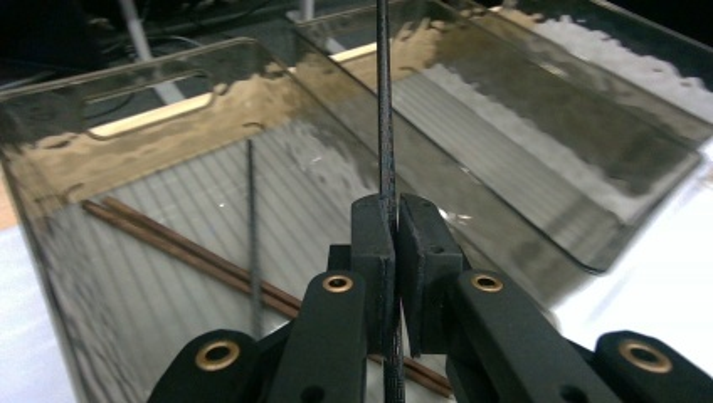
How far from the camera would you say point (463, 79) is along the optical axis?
0.361 meters

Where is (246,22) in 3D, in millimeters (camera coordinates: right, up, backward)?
(-501, 815, -1650)

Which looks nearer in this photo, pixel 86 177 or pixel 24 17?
pixel 86 177

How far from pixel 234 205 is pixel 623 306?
27.6 cm

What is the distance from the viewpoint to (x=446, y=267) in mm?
77

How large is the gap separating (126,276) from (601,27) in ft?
1.735

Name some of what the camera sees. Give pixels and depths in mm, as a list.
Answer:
- thin dark chopstick [385,126]: 124 mm

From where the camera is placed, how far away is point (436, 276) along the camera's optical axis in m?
0.077

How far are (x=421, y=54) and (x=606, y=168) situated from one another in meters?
0.208

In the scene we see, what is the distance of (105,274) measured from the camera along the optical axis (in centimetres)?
21.3

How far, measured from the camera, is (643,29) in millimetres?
396

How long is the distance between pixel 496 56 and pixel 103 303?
1.149ft

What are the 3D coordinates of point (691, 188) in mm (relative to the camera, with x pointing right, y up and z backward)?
(313, 12, -338)

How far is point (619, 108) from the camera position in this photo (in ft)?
0.869

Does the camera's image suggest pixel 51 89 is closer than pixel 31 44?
Yes

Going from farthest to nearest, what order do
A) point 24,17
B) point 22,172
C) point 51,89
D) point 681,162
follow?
point 24,17, point 681,162, point 51,89, point 22,172

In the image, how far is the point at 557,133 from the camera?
12.03 inches

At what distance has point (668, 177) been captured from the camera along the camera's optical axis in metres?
0.250
